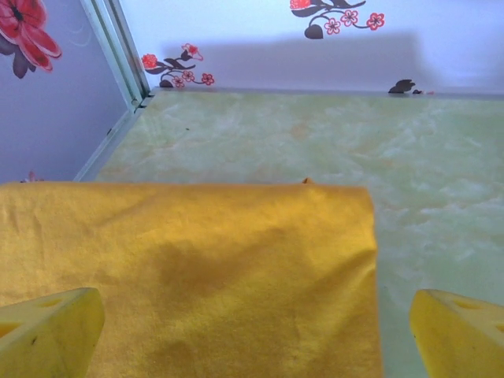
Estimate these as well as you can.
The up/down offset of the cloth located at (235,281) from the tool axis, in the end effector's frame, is 2.0 inches down.
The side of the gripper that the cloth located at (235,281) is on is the left.
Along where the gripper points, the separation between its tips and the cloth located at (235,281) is 2.0 inches.
